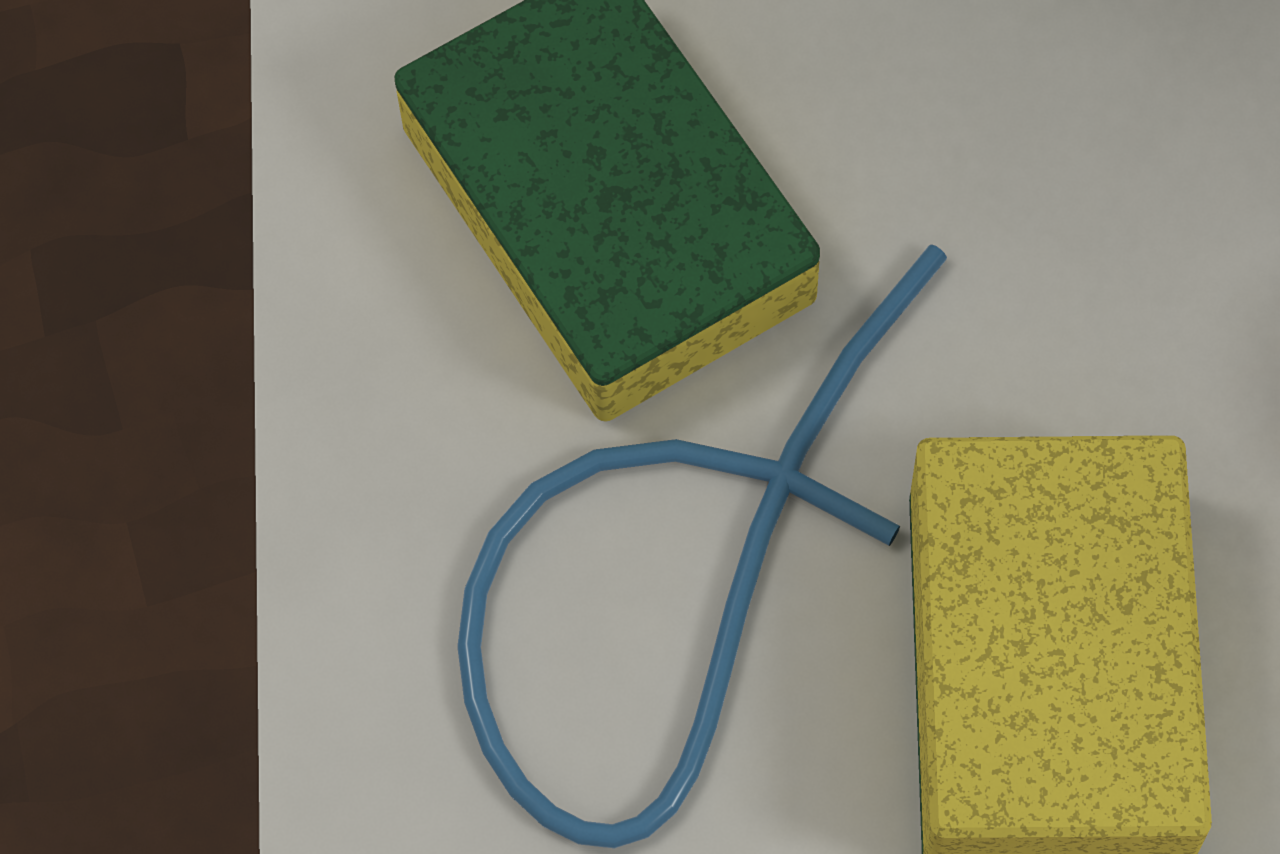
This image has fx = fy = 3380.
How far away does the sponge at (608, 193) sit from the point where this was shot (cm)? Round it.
91 centimeters
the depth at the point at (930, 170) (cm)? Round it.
95 centimeters
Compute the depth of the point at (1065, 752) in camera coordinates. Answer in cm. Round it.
85 centimeters
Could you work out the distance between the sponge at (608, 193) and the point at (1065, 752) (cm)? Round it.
20 centimeters
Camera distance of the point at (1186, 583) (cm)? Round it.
86 centimeters
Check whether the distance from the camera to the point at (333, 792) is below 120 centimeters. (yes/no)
yes
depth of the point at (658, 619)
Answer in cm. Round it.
90 centimeters
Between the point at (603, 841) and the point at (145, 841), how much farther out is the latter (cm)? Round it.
79 centimeters
